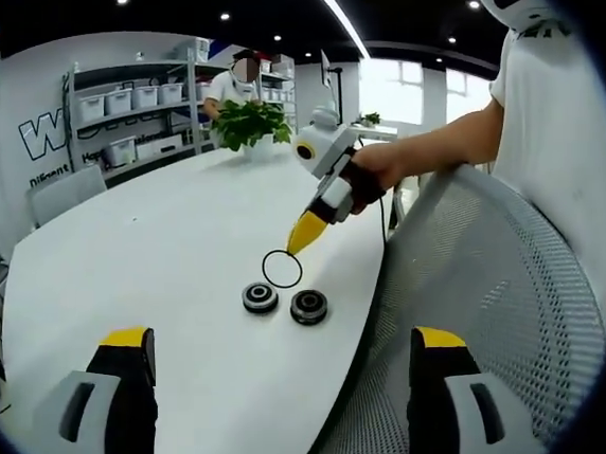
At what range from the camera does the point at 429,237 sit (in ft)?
0.916

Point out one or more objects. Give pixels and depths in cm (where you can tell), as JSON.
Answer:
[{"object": "ring", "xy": [282, 269]}, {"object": "potted plant", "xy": [248, 125], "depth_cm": 87.3}]

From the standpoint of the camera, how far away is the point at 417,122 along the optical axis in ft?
14.997

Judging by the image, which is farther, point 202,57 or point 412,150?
point 202,57

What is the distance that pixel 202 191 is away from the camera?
0.664 m

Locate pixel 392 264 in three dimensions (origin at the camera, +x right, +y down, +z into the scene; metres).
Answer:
(0.150, 0.061, 0.350)

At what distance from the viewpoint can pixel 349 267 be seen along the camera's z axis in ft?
1.094

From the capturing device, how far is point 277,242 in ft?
1.298

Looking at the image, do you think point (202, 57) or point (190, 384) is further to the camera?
point (202, 57)

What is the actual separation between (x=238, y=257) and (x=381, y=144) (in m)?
0.281

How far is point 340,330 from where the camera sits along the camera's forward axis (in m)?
0.232

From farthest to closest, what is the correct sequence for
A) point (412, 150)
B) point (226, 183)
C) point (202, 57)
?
1. point (202, 57)
2. point (226, 183)
3. point (412, 150)

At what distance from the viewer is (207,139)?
2637mm

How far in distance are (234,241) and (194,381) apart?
10.53 inches

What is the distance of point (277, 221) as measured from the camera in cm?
46.6

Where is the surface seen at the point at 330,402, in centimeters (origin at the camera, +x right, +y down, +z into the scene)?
(2.7, 15.8, 15.6)

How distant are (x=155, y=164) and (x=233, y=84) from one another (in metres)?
1.532

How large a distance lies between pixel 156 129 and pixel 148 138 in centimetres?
15.9
